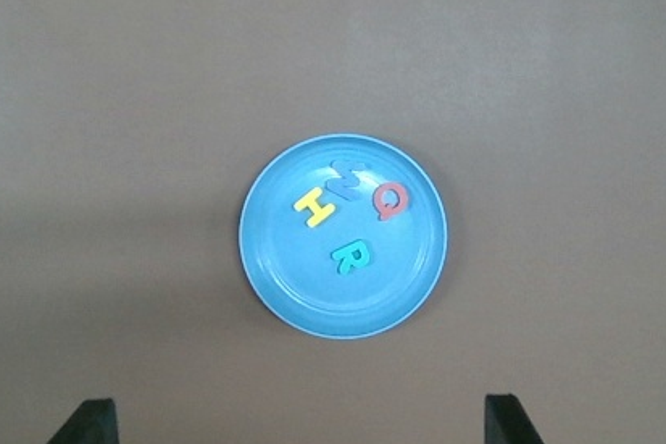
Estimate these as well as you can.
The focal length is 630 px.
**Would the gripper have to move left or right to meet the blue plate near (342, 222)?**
right

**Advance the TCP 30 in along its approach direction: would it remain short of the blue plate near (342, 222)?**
no

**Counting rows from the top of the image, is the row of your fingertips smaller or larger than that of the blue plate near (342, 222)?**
larger

